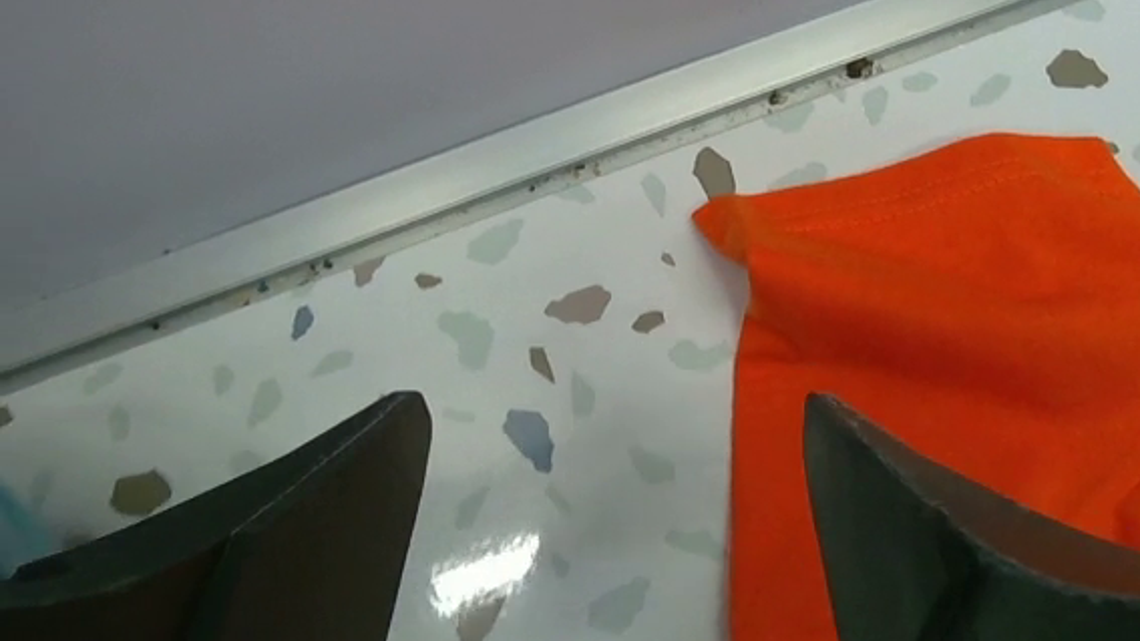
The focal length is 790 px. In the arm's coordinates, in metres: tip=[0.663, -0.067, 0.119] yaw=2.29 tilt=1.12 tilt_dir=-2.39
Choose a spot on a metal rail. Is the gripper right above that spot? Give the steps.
Metal rail: pixel (604, 121)
Spot straight below the gripper: (648, 446)
Error right in the image ~ -0.015 m
Error up in the image ~ 0.109 m
Image right, in the arm's axes = (cos(yaw), sin(yaw)) = (cos(2.29), sin(2.29)) = (-0.659, 0.752)
Image up, in the arm's axes = (-sin(yaw), cos(yaw)) = (-0.752, -0.659)
Move = error right * image right + error up * image up = -0.015 * (-0.659, 0.752) + 0.109 * (-0.752, -0.659) = (-0.072, -0.083) m
New position = tip + move = (0.663, -0.067) + (-0.072, -0.083) = (0.591, -0.150) m
Length of the move = sqrt((-0.072)**2 + (-0.083)**2) = 0.110 m
Lined up (within 0.02 m)? 0.110 >= 0.02, so no
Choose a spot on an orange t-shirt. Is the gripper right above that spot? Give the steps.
Orange t-shirt: pixel (1006, 336)
Spot straight below the gripper: (648, 446)
Error right in the image ~ 0.106 m
Error up in the image ~ 0.030 m
Image right, in the arm's axes = (cos(yaw), sin(yaw)) = (cos(2.29), sin(2.29)) = (-0.659, 0.752)
Image up, in the arm's axes = (-sin(yaw), cos(yaw)) = (-0.752, -0.659)
Move = error right * image right + error up * image up = 0.106 * (-0.659, 0.752) + 0.030 * (-0.752, -0.659) = (-0.092, 0.060) m
New position = tip + move = (0.663, -0.067) + (-0.092, 0.060) = (0.571, -0.007) m
Length of the move = sqrt((-0.092)**2 + 0.060**2) = 0.110 m
Lined up (within 0.02 m)? 0.110 >= 0.02, so no
